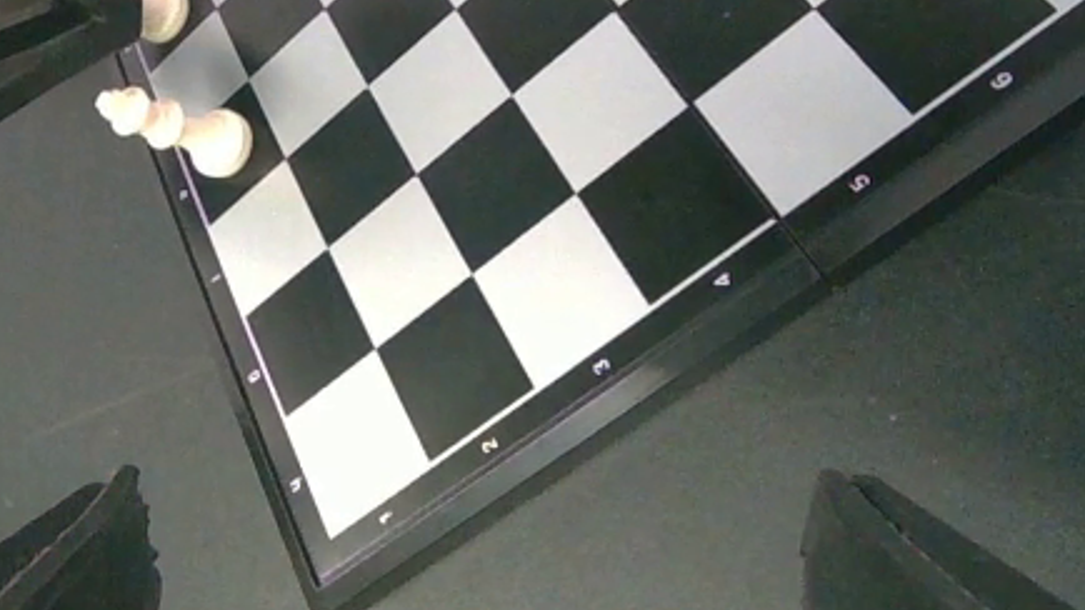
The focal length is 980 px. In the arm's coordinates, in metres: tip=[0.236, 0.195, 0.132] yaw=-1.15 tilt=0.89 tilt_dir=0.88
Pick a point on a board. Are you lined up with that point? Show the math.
Board: pixel (601, 23)
Going straight down, the gripper lands at: (773, 523)
Offset right in the image ≈ -0.024 m
Offset up in the image ≈ 0.112 m
Image right, in the arm's axes = (cos(yaw), sin(yaw)) = (cos(-1.15), sin(-1.15)) = (0.408, -0.913)
Image up, in the arm's axes = (-sin(yaw), cos(yaw)) = (0.913, 0.408)
Move = offset right × image right + offset up × image up = -0.024 × (0.408, -0.913) + 0.112 × (0.913, 0.408) = (0.092, 0.068) m
New position = tip + move = (0.236, 0.195) + (0.092, 0.068) = (0.328, 0.263) m
Distance to move = √(0.092² + 0.068²) = 0.114 m
Lined up (within 0.02 m)? 0.114 ≥ 0.02, so no
